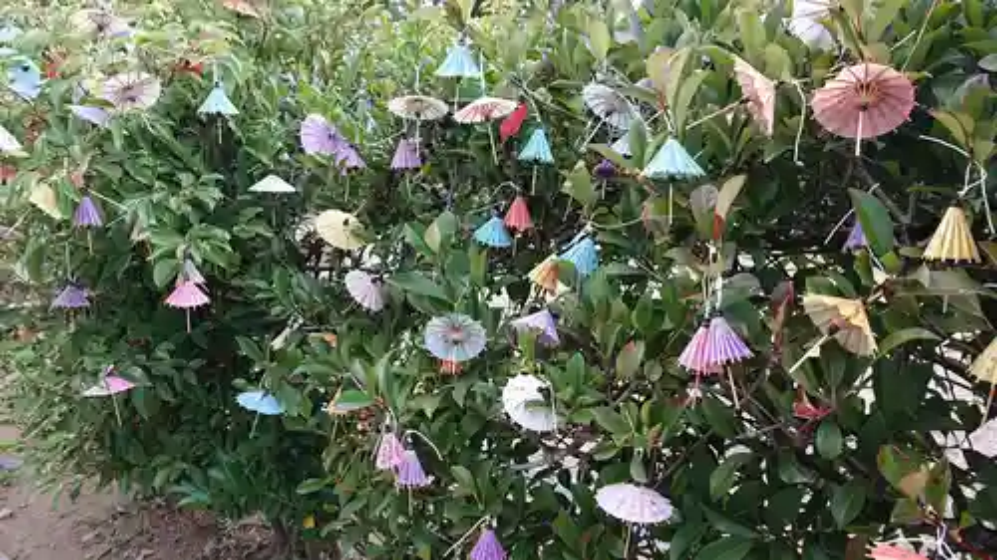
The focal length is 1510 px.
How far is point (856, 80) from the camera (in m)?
1.440
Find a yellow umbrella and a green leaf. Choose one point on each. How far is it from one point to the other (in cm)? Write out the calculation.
Yellow umbrella: pixel (952, 240), depth ≈ 141.6 cm
Green leaf: pixel (874, 222), depth ≈ 148.9 cm
Gap in the image plane ≈ 5.8 cm
Depth gap = 148.9 - 141.6 = 7.3 cm
Straight-line distance = √(gap in the image plane² + depth gap²) = √(5.8² + 7.3²) = 9.3 cm
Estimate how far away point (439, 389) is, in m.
1.899
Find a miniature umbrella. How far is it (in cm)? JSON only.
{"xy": [864, 102], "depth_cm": 144.5}
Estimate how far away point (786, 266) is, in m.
1.726
